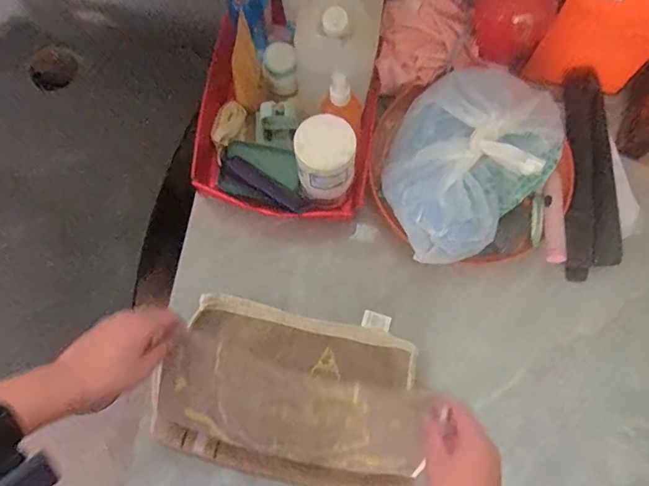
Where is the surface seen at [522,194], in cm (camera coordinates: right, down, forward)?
(26.4, -6.4, 64.1)

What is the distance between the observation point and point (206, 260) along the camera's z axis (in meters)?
0.714

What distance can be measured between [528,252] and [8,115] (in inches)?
32.51

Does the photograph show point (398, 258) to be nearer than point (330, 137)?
No

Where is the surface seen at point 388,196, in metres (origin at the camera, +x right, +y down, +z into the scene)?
(0.088, -0.063, 0.657)

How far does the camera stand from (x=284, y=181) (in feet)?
2.279

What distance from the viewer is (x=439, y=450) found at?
45.8 cm

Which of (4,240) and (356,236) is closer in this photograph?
(356,236)

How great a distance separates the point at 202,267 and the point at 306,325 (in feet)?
0.583

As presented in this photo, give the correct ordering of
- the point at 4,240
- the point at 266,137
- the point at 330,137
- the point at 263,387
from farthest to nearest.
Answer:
the point at 4,240, the point at 266,137, the point at 263,387, the point at 330,137

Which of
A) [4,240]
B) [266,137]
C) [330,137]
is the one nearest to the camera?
[330,137]

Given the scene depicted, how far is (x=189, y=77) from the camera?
3.284ft

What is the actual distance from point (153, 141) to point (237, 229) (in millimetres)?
380

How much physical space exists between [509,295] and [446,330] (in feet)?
0.349

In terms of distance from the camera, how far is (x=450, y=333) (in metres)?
0.702

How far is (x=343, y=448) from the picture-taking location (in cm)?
54.0

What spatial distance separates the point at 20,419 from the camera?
38.4 centimetres

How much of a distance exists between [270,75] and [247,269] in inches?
11.47

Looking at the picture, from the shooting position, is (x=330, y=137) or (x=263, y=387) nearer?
(x=330, y=137)

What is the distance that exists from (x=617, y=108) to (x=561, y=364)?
40.8 cm

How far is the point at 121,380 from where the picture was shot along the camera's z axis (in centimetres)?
45.5

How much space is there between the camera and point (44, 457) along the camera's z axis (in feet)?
1.291

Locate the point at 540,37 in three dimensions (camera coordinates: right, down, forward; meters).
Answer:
(0.293, -0.280, 0.654)
